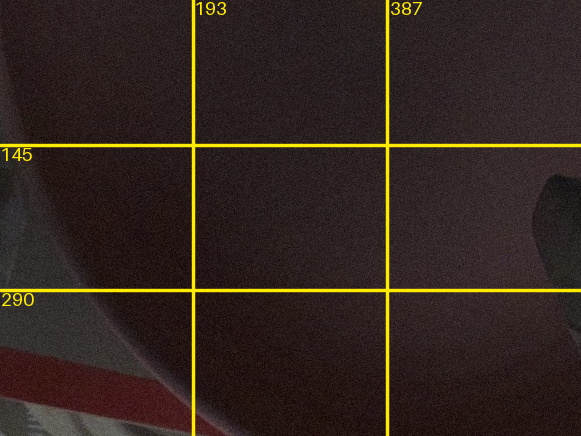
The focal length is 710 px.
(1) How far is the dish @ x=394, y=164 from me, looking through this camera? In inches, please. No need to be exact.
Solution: 7 inches.
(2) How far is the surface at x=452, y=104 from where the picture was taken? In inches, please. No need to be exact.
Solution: 7 inches.
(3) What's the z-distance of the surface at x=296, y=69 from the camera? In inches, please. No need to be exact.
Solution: 6 inches.
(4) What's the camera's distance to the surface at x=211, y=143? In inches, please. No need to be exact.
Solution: 6 inches.
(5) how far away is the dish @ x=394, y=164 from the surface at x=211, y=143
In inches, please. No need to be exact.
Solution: 2 inches.
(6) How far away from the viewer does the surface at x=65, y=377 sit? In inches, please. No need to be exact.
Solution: 5 inches.
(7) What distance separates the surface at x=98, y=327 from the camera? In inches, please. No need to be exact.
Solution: 5 inches.
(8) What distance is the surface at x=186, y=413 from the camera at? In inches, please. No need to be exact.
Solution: 6 inches.
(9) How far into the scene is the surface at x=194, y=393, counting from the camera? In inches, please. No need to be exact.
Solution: 5 inches.
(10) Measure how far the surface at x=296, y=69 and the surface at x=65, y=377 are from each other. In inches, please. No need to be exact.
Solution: 3 inches.
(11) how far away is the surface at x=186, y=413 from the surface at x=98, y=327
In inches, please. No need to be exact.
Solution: 1 inch.
